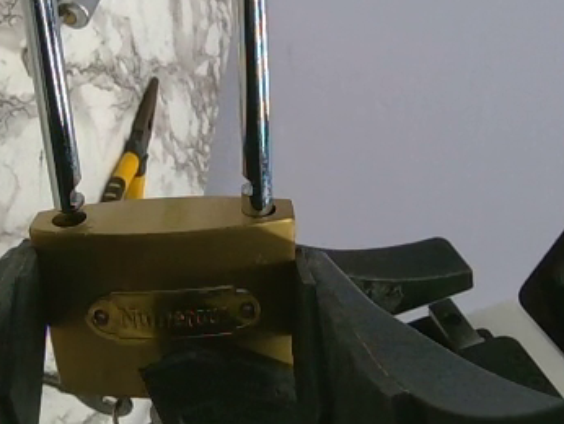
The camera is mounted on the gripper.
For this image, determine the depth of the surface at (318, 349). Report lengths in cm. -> 11.1
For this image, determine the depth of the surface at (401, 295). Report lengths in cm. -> 21.6
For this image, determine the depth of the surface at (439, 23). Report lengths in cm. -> 78.1
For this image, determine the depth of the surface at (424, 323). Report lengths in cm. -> 23.0
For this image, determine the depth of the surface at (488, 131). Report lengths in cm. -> 76.4
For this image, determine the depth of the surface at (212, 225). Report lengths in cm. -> 13.2
